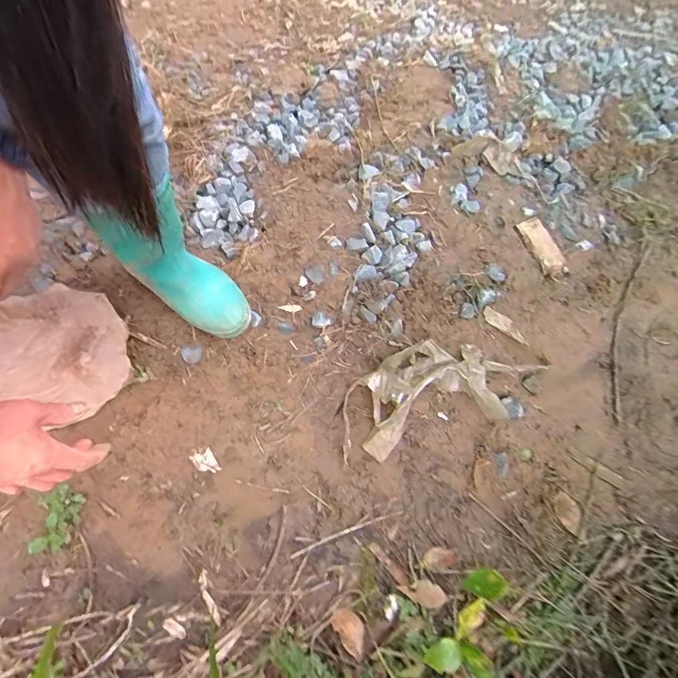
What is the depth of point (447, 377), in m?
0.669
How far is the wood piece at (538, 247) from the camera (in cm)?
87.2
